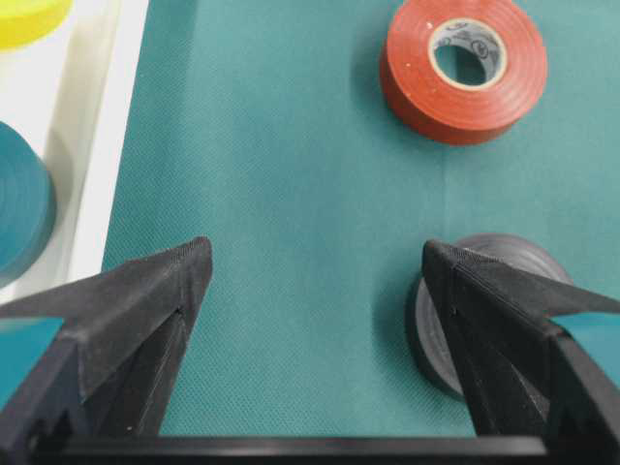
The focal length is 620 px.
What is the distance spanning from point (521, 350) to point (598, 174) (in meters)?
0.215

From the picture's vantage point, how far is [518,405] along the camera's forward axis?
125 millimetres

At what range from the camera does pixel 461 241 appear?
25.2cm

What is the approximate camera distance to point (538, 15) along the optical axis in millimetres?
309

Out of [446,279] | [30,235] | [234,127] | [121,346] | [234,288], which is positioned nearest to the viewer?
[121,346]

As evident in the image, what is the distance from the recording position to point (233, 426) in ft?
0.786

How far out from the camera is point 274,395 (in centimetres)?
24.4

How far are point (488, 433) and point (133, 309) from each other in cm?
7.3

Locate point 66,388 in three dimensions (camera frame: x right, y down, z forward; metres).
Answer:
(-0.034, 0.023, 0.089)

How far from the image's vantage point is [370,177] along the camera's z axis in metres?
0.275

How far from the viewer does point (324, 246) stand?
0.866 feet

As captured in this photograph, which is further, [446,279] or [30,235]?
[30,235]

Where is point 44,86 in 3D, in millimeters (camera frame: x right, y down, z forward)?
(-112, -62, 270)

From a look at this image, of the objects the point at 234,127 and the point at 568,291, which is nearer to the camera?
the point at 568,291

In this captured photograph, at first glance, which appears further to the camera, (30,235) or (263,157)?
(263,157)

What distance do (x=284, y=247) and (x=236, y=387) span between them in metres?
0.060

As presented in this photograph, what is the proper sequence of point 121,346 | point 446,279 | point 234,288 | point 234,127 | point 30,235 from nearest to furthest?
point 121,346
point 446,279
point 30,235
point 234,288
point 234,127

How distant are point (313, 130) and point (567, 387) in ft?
0.668

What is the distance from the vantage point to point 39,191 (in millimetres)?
238

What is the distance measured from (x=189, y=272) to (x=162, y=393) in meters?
0.029

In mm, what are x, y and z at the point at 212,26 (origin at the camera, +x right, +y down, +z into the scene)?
(-41, -94, 287)

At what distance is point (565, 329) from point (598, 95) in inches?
9.57

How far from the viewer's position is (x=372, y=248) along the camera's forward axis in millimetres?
266
